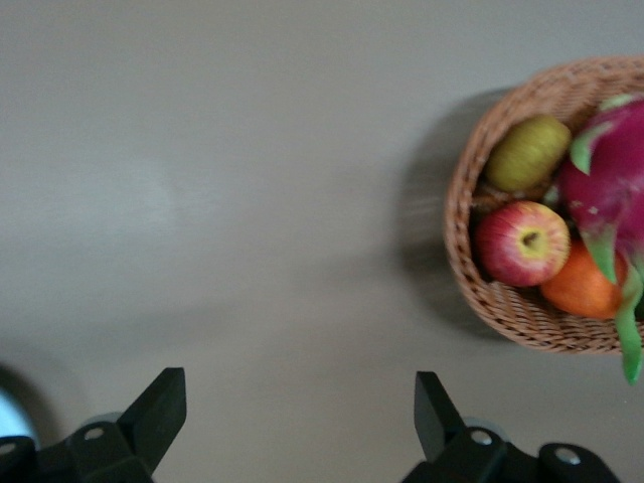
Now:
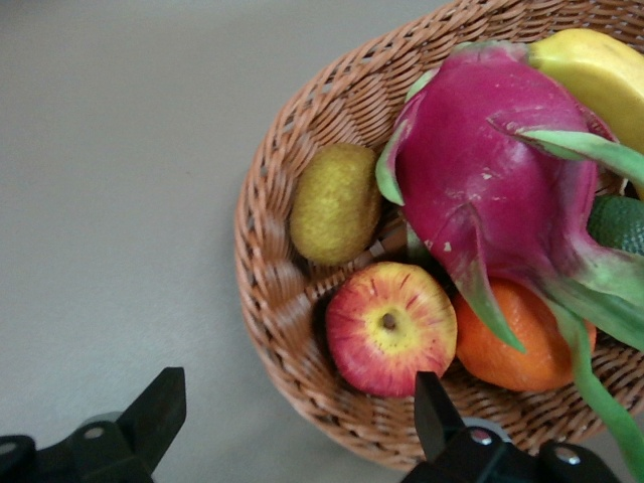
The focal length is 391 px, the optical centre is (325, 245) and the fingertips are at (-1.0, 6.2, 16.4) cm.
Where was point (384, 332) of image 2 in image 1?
[522, 242]
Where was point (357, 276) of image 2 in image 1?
[522, 203]
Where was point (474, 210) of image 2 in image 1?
[628, 196]
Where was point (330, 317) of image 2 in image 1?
[495, 220]
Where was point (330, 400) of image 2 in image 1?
[472, 268]
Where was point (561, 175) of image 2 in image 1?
out of view
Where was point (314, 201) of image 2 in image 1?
[526, 146]
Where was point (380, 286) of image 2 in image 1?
[539, 215]
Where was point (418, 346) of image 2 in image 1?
[542, 259]
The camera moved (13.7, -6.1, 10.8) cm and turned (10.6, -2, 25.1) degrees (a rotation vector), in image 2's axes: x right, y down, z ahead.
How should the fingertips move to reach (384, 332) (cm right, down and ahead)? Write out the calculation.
In image 1: (522, 242)
Lens distortion: small
Without the rotation = (522, 242) rotated by (-10.6, 2, -25.1) degrees = (533, 225)
Disparity in x = 533 - 384 = 149 px
Pixels from centre = 533 - 325 = 208 px
Depth = (focal length · move right - pixels from centre · move ahead) / disparity = (391 · 13.7 - 208 · 10.8) / 149 = (5356.7 - 2246.4) / 149 = 3110.3 / 149 = 20.9 cm
Right of the camera = (x - centre x) · depth / focal length = (384 - 325) · 20.9 / 391 = 3.2 cm
Down from the camera = (y - centre y) · depth / focal length = (332 - 245) · 20.9 / 391 = 4.7 cm
Offset = (right, down, depth) - fingertips = (3.2, 4.7, 20.9) - (-1.0, 6.2, 16.4) = (4.2, -1.5, 4.5) cm
Is that point where the fingertips would close? no
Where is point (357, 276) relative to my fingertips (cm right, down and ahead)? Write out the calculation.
In image 1: (522, 203)
Lens distortion: small
Without the rotation = (522, 203) rotated by (-10.6, 2, -25.1) degrees = (513, 191)
Disparity in x = 513 - 357 = 156 px
Pixels from centre = 513 - 325 = 188 px
Depth = (focal length · move right - pixels from centre · move ahead) / disparity = (391 · 13.7 - 188 · 10.8) / 156 = (5356.7 - 2030.4) / 156 = 3326.3 / 156 = 21.3 cm
Right of the camera = (x - centre x) · depth / focal length = (357 - 325) · 21.3 / 391 = 1.7 cm
Down from the camera = (y - centre y) · depth / focal length = (276 - 245) · 21.3 / 391 = 1.7 cm
Offset = (right, down, depth) - fingertips = (1.7, 1.7, 21.3) - (-1.0, 6.2, 16.4) = (2.7, -4.5, 4.9) cm
Is that point where the fingertips would close? no
